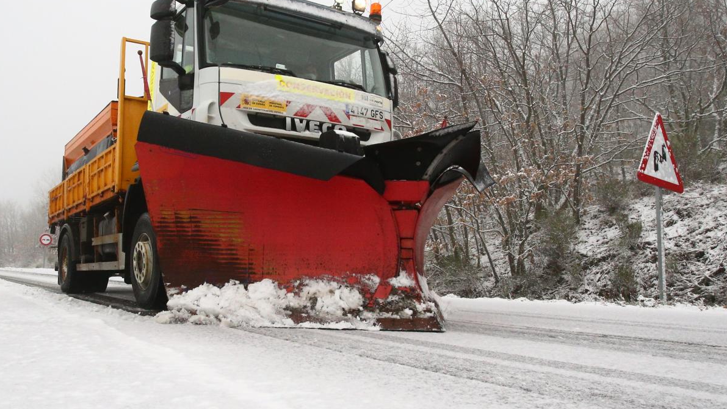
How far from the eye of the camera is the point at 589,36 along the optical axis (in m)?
10.2

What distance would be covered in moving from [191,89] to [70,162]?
6041mm

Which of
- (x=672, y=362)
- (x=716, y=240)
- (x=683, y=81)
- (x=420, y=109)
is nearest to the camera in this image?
(x=672, y=362)

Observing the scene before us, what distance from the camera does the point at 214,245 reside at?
4.36 meters

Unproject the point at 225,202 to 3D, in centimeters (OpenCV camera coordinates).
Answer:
(-113, -2, 435)

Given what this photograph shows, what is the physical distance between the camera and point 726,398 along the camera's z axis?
205cm

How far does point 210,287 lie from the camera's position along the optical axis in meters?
4.35

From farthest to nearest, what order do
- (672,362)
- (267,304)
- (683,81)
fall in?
(683,81) > (267,304) > (672,362)

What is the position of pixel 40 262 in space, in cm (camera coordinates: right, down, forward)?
(-3347, 602, 5393)

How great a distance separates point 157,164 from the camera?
14.4ft

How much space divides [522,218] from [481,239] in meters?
0.81

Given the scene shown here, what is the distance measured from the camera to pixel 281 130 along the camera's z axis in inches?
187

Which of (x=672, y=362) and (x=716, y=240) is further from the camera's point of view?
(x=716, y=240)

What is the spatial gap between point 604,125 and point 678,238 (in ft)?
8.61

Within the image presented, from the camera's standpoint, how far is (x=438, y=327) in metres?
4.12

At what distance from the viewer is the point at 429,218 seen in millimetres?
4847

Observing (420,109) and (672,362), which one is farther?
(420,109)

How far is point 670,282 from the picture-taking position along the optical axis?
7.67 metres

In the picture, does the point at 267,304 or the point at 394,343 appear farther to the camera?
the point at 267,304

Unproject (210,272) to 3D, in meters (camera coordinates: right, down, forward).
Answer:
(-1.27, 0.56, 4.37)

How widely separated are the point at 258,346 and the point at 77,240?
6.58 meters

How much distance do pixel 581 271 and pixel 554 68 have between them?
160 inches

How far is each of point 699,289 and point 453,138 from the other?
503 centimetres
